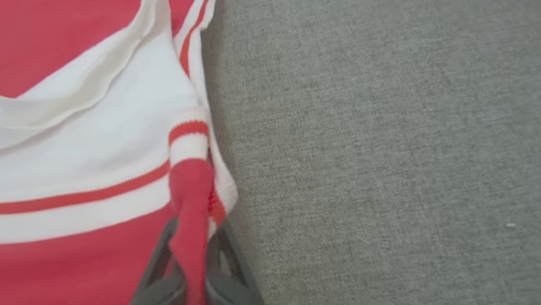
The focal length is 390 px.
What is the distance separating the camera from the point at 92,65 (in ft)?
0.52

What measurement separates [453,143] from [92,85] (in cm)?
13.8

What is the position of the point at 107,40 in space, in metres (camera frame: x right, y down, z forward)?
(-0.070, -0.048, 0.167)

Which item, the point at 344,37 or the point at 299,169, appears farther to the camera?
the point at 344,37

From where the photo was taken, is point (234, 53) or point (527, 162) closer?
point (527, 162)

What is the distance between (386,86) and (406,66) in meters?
0.01

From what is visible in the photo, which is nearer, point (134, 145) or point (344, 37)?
point (134, 145)

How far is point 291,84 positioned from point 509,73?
0.08 meters

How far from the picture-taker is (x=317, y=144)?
0.14m

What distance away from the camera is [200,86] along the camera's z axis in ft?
0.51

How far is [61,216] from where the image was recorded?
0.417ft

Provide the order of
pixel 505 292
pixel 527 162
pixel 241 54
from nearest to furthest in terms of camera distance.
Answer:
pixel 505 292 → pixel 527 162 → pixel 241 54

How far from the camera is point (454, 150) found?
0.14 meters

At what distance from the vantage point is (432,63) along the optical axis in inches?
6.48

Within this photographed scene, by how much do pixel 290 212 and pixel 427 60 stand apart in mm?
84

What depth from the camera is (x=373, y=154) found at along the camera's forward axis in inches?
5.57

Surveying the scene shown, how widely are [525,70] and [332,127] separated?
0.07m

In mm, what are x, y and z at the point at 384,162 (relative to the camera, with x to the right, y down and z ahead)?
(38, 4, 139)

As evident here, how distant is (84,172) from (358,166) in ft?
0.33

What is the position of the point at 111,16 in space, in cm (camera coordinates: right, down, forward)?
(-8.0, -6.8, 19.7)

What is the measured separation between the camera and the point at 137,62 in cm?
16.7

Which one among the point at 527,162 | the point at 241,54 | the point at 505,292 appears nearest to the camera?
the point at 505,292

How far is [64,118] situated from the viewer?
0.498ft
